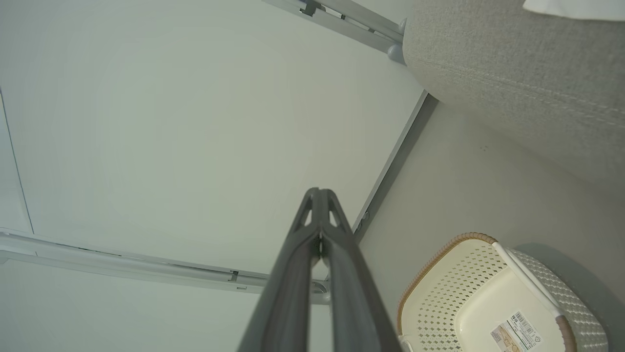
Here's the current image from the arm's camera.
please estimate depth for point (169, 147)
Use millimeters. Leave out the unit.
748
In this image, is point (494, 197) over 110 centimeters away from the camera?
No.
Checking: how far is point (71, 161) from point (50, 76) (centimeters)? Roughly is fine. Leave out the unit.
26
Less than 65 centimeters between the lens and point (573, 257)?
Yes.
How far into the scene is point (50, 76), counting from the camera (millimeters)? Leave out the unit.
584
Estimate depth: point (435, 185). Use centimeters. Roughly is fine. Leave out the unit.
70
